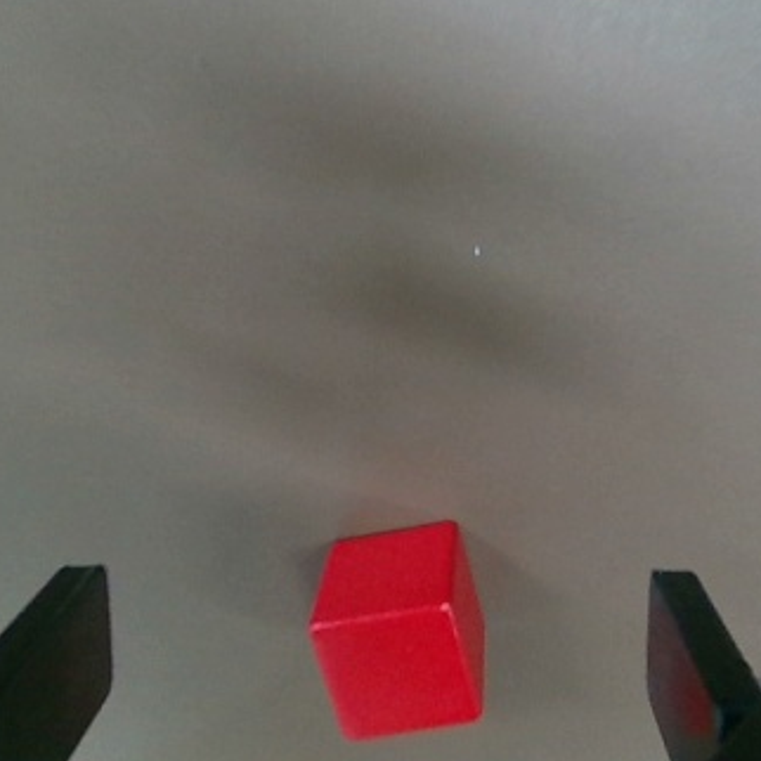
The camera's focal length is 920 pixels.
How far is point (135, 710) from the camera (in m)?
0.355
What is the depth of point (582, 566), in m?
0.330
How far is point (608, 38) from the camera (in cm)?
26.9
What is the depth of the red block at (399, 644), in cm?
29.0
